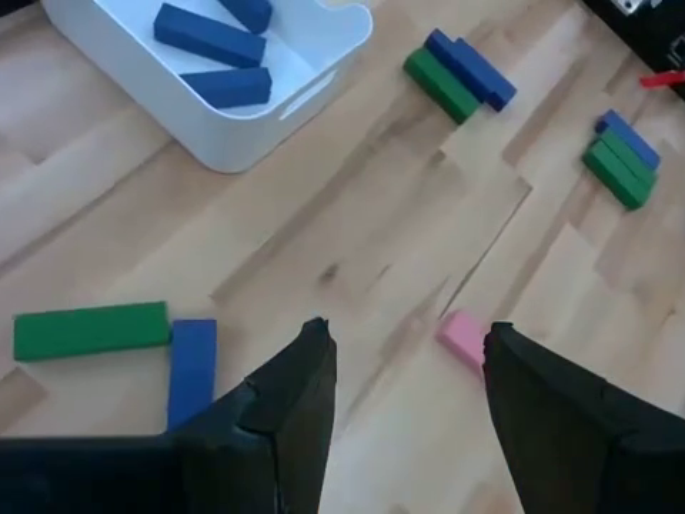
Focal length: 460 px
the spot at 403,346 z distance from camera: 33 cm
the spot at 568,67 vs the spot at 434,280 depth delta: 13 cm
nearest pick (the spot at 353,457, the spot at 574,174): the spot at 353,457
